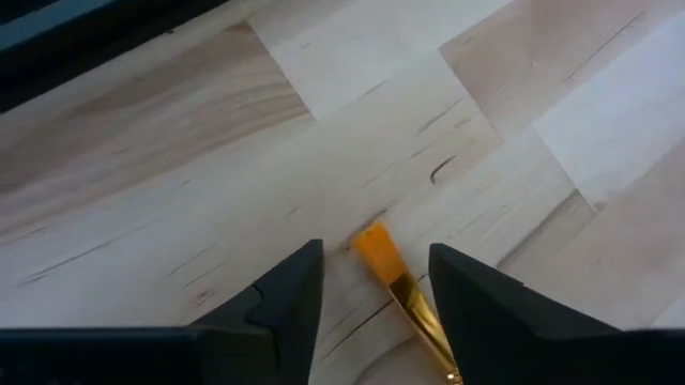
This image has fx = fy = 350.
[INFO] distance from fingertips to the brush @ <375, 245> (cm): 0.4
